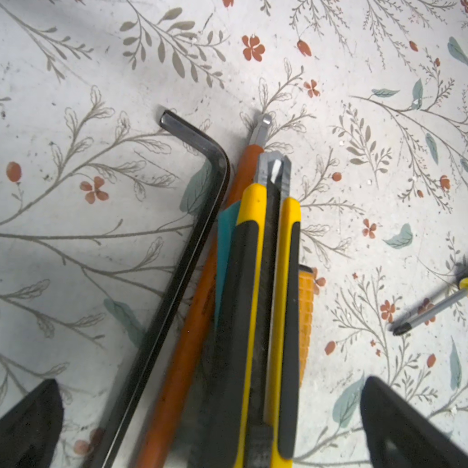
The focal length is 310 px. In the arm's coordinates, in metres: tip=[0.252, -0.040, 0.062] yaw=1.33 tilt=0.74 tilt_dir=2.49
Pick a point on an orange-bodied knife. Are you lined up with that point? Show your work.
Orange-bodied knife: pixel (188, 350)
Spot straight below the gripper: (171, 363)
Error right in the image ~ 0.007 m
Error up in the image ~ 0.005 m
Image right, in the arm's axes = (cos(yaw), sin(yaw)) = (cos(1.33), sin(1.33)) = (0.238, 0.971)
Image up, in the arm's axes = (-sin(yaw), cos(yaw)) = (-0.971, 0.238)
Move = error right * image right + error up * image up = 0.007 * (0.238, 0.971) + 0.005 * (-0.971, 0.238) = (-0.003, 0.008) m
Target = tip + move = (0.252, -0.040) + (-0.003, 0.008) = (0.249, -0.032) m
Length of the move = sqrt((-0.003)**2 + 0.008**2) = 0.009 m
Lined up (within 0.02 m)? 0.009 < 0.02, so yes
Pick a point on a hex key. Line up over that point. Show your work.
Hex key: pixel (177, 289)
Spot straight below the gripper: (171, 363)
Error right in the image ~ 0.002 m
Error up in the image ~ 0.030 m
Image right, in the arm's axes = (cos(yaw), sin(yaw)) = (cos(1.33), sin(1.33)) = (0.238, 0.971)
Image up, in the arm's axes = (-sin(yaw), cos(yaw)) = (-0.971, 0.238)
Move = error right * image right + error up * image up = 0.002 * (0.238, 0.971) + 0.030 * (-0.971, 0.238) = (-0.029, 0.009) m
Target = tip + move = (0.252, -0.040) + (-0.029, 0.009) = (0.223, -0.031) m
Length of the move = sqrt((-0.029)**2 + 0.009**2) = 0.030 m
Lined up to begin with (within 0.02 m)? 0.030 >= 0.02, so no
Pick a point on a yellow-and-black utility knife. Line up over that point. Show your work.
Yellow-and-black utility knife: pixel (264, 280)
Spot straight below the gripper: (171, 363)
Error right in the image ~ 0.032 m
Error up in the image ~ 0.034 m
Image right, in the arm's axes = (cos(yaw), sin(yaw)) = (cos(1.33), sin(1.33)) = (0.238, 0.971)
Image up, in the arm's axes = (-sin(yaw), cos(yaw)) = (-0.971, 0.238)
Move = error right * image right + error up * image up = 0.032 * (0.238, 0.971) + 0.034 * (-0.971, 0.238) = (-0.025, 0.039) m
Target = tip + move = (0.252, -0.040) + (-0.025, 0.039) = (0.227, -0.001) m
Length of the move = sqrt((-0.025)**2 + 0.039**2) = 0.046 m
Lined up to begin with (within 0.02 m)? 0.046 >= 0.02, so no
